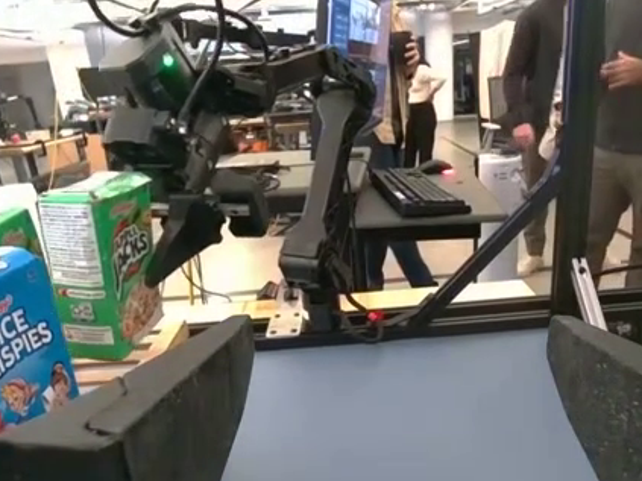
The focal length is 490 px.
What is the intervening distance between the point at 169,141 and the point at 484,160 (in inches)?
57.36

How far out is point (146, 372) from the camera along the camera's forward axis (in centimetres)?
7.9

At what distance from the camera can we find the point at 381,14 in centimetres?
119.7

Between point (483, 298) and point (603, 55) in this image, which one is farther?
point (483, 298)

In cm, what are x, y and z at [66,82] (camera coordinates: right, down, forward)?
(-249.3, -154.8, 502.4)

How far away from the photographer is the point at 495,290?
81.9 cm

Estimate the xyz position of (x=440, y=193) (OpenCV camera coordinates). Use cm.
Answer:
(28.8, -11.2, 116.0)

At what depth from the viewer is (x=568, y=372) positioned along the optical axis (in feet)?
0.308

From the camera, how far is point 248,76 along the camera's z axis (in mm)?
519

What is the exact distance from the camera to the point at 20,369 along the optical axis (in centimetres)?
25.2

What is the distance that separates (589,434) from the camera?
0.283 ft

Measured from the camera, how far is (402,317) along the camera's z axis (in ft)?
2.317

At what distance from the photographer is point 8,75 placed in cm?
476.0

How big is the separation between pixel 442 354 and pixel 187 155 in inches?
16.66

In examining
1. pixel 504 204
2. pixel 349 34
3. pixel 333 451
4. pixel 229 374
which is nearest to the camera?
pixel 229 374

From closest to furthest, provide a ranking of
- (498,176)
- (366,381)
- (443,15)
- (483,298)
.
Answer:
(366,381) → (483,298) → (498,176) → (443,15)

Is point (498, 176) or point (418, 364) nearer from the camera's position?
point (418, 364)

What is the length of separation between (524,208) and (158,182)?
47.1cm

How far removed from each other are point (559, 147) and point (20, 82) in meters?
5.394

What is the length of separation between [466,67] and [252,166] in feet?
13.275

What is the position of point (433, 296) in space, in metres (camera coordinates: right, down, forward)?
(0.162, 0.081, 0.695)

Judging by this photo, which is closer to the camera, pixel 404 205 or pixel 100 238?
pixel 100 238

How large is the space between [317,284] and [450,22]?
4.507 meters
